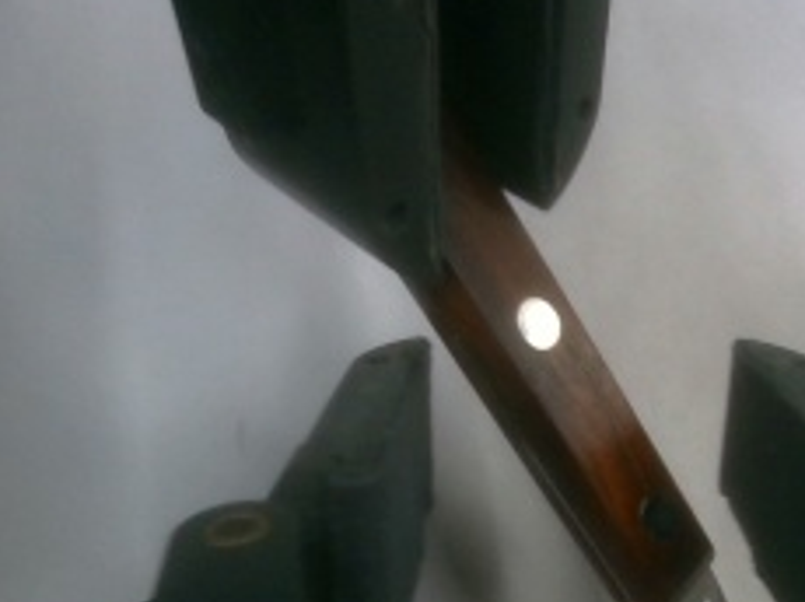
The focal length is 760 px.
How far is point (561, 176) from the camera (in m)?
0.08
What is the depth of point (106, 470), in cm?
10.1
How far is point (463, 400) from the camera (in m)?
0.12
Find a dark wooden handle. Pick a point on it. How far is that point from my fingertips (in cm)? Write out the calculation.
Where the fingertips would meet: at (570, 391), depth ~ 11.2 cm
Dark wooden handle: at (519, 341), depth ~ 8.2 cm
Ahead = object depth - fingertip depth = 8.2 - 11.2 = -3.0 cm
Right of the fingertips ~ -0.8 cm
Down from the fingertips ~ -0.7 cm
Total distance = sqrt(ahead**2 + right**2 + down**2) = sqrt((-3.0)**2 + (-0.8)**2 + (-0.7)**2) = 3.2 cm
